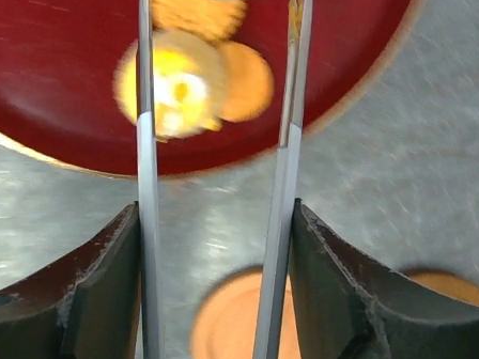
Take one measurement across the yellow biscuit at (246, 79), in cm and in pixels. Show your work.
True span ~ 4.0 cm
Edge pixels: (246, 46), (246, 120)
Span in the image = 120 - 46 = 74 px
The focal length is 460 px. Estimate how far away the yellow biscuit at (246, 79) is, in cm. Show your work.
Depth = focal length * true span / span in the image = 460 * 4.0 / 74 = 24.9 cm
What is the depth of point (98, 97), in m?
0.25
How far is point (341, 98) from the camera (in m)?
0.25
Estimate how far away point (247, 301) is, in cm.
27.8
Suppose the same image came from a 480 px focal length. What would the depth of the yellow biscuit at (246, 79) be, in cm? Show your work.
Depth = focal length * true span / span in the image = 480 * 4.0 / 74 = 25.9 cm
